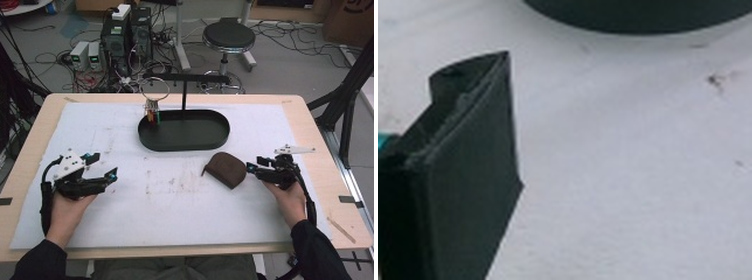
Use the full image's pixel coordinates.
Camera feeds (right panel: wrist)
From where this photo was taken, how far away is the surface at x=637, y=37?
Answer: Around 257 mm.
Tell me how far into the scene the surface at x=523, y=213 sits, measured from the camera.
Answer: Around 198 mm.
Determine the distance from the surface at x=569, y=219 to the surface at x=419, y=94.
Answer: Around 89 mm.
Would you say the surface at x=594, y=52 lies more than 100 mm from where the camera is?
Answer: Yes.
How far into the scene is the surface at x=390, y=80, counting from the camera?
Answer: Around 256 mm.
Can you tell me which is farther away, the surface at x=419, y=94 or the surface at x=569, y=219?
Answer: The surface at x=419, y=94.
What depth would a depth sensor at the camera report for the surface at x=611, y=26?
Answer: Around 259 mm.
